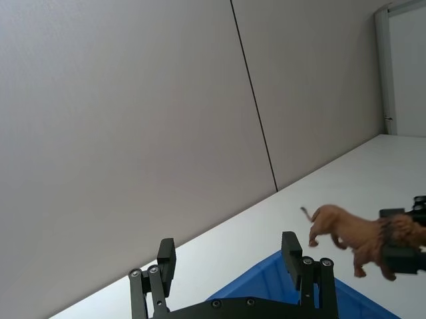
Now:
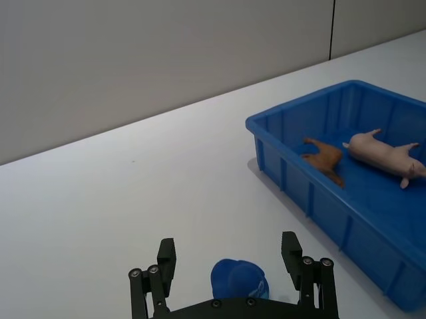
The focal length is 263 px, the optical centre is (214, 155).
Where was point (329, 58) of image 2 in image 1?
[277, 190]
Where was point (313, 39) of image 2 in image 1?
[257, 178]
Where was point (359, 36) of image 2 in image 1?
[298, 165]
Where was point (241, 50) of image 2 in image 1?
[189, 204]
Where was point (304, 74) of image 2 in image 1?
[254, 215]
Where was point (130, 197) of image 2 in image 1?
out of view
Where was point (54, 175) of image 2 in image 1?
out of view
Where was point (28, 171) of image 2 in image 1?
out of view
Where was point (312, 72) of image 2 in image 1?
[261, 211]
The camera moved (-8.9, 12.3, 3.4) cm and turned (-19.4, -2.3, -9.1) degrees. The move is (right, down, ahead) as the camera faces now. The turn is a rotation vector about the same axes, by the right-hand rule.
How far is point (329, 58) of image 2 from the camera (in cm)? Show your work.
Match in image 1: (277, 190)
Lens distortion: small
Corrected for the turn = (277, 190) rotated by (19.4, 2.3, 9.1) degrees = (289, 111)
Parallax in y = 111 - 58 = 53 px
Pixels from centre = 111 - 155 = -44 px
Depth = (focal length * move down - pixels from centre * move ahead) / parallax = (263 * 12.3 - (-44) * 3.4) / 53 = (3234.9 - (-149.6)) / 53 = 3384.5 / 53 = 63.9 cm
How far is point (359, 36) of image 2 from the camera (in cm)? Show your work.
Match in image 1: (298, 165)
Lens distortion: small
Corrected for the turn = (298, 165) rotated by (19.4, 2.3, 9.1) degrees = (318, 89)
Parallax in y = 89 - 36 = 53 px
Pixels from centre = 89 - 155 = -66 px
Depth = (focal length * move down - pixels from centre * move ahead) / parallax = (263 * 12.3 - (-66) * 3.4) / 53 = (3234.9 - (-224.4)) / 53 = 3459.3 / 53 = 65.3 cm
